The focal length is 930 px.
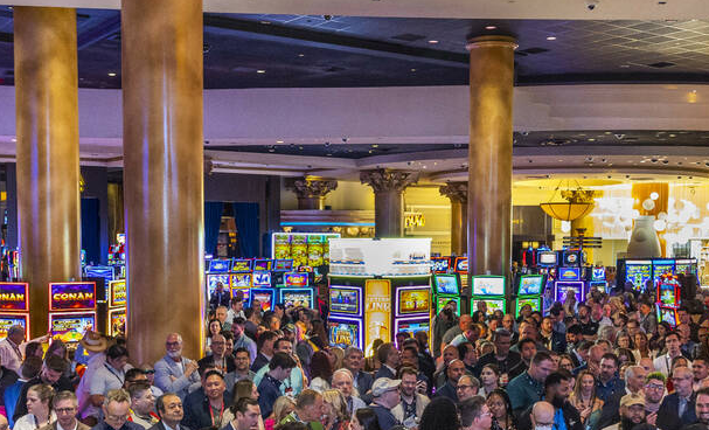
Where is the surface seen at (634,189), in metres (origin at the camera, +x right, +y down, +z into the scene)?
(12.58, -1.13, 40.96)

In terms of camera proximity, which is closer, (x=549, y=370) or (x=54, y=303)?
(x=549, y=370)

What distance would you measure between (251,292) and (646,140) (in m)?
12.8

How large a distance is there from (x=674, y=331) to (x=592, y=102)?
443 inches

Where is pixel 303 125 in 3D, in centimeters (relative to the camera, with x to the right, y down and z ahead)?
(-116, -203, 2141)

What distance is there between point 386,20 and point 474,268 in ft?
14.7

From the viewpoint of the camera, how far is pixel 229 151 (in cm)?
2984

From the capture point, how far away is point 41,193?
474 inches

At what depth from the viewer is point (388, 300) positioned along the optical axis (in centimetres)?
1189

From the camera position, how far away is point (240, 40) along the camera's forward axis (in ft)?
52.6

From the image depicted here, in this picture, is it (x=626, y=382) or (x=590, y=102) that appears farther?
(x=590, y=102)

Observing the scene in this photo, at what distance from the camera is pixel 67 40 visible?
1192 cm

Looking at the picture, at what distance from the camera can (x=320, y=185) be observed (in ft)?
128

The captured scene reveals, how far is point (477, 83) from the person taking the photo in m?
15.2

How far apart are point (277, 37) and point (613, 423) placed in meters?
11.2

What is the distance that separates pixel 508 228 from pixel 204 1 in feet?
25.6

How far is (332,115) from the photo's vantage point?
21183 millimetres

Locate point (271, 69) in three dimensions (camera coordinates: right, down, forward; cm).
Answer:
(-167, -295, 1914)

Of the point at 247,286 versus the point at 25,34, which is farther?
the point at 247,286

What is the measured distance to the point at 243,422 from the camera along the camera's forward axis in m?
5.43

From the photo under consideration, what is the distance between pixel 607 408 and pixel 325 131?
1543 centimetres

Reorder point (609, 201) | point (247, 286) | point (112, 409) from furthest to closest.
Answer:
point (609, 201)
point (247, 286)
point (112, 409)

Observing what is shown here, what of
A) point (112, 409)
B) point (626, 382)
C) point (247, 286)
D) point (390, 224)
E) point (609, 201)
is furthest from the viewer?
point (609, 201)
